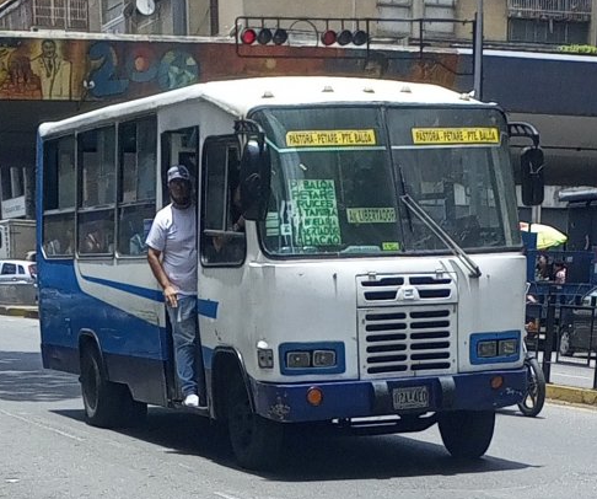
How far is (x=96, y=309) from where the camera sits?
12.1 m

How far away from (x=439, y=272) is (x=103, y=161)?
3893 millimetres

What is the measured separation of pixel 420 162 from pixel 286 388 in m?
1.97

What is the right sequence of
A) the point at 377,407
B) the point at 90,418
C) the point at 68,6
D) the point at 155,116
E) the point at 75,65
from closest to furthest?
the point at 377,407 < the point at 155,116 < the point at 90,418 < the point at 75,65 < the point at 68,6

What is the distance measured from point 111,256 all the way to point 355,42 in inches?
666

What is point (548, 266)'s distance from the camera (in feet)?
101

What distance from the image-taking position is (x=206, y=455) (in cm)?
1075

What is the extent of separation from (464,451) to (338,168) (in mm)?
2644

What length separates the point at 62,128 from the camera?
12.9 metres

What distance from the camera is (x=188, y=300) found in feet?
33.7

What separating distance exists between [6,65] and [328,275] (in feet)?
80.9

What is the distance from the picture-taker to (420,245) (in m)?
9.43

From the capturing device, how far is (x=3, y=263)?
4643 centimetres

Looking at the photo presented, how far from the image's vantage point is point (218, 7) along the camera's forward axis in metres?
48.8

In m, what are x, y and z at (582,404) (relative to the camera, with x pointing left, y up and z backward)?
(-3.22, -1.76, -14.75)

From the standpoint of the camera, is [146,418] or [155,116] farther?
[146,418]

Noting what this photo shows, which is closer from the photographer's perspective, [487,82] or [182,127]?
[182,127]

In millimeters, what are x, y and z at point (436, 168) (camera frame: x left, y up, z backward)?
(-1023, 596, -9645)

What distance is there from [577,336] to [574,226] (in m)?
24.2

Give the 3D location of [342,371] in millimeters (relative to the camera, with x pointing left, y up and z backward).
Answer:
(-307, -859, -9149)

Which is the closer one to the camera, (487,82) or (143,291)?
(143,291)

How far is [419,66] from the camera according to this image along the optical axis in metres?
34.9

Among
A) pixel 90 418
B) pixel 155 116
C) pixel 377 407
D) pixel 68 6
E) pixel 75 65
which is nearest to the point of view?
pixel 377 407
